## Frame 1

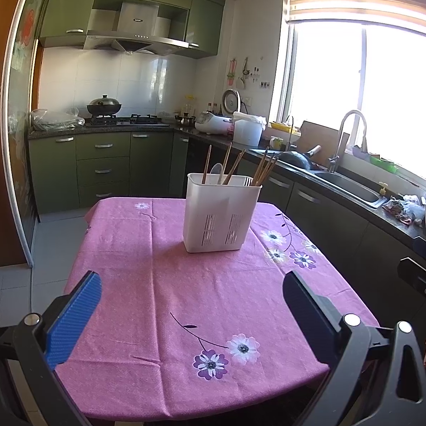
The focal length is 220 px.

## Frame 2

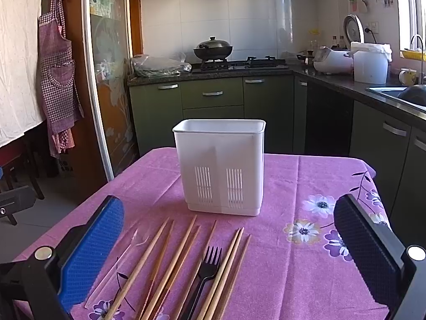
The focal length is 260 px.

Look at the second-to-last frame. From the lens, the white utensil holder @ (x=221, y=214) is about 425 mm away.
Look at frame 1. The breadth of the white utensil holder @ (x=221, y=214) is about 139 mm.
